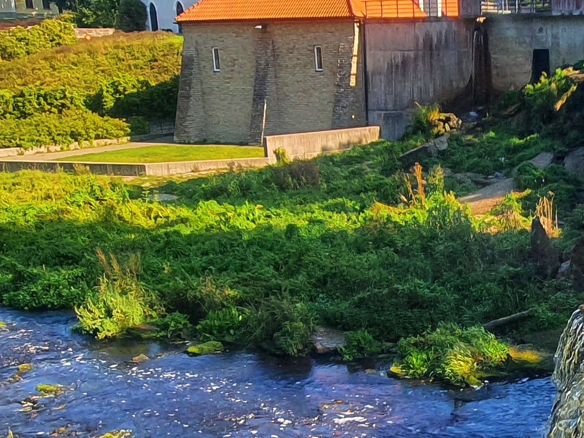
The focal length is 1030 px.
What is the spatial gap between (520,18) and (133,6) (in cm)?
2439

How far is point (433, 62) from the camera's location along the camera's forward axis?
32.5m

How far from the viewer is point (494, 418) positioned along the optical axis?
11.1 meters

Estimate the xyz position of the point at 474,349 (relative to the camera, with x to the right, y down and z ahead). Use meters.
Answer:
(2.28, 1.63, 12.67)

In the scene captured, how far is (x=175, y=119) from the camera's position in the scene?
128ft

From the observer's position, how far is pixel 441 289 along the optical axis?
50.3ft

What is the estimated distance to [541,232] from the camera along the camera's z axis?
53.6 feet

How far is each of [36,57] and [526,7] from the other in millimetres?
18640

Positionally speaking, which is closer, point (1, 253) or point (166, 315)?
point (166, 315)

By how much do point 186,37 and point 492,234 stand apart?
20.6 meters

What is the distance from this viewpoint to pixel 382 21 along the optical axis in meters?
32.1

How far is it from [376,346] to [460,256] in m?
3.28

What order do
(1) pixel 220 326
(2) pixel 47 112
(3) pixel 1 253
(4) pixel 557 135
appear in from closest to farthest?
1. (1) pixel 220 326
2. (3) pixel 1 253
3. (4) pixel 557 135
4. (2) pixel 47 112

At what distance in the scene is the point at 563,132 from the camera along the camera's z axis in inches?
1041

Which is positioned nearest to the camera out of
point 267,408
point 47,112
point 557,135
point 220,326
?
point 267,408

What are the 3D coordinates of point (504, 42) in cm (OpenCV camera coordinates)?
(686, -570, 3285)

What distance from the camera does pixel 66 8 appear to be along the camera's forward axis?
6277cm

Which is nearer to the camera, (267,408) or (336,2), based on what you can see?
(267,408)

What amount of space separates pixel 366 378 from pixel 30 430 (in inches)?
152

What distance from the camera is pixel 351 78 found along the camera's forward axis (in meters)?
32.3

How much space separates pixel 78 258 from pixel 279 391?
7628 mm

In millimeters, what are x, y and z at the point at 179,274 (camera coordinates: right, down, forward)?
(-1731, 912, 17418)

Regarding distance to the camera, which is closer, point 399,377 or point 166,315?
point 399,377
